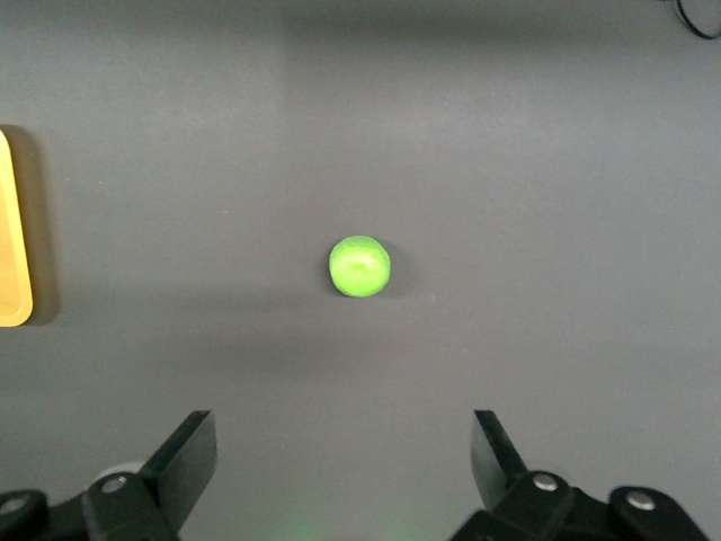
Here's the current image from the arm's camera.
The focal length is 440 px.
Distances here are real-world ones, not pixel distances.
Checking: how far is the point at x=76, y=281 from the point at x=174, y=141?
9.3 inches
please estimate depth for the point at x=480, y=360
23.5 inches
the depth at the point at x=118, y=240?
22.5 inches
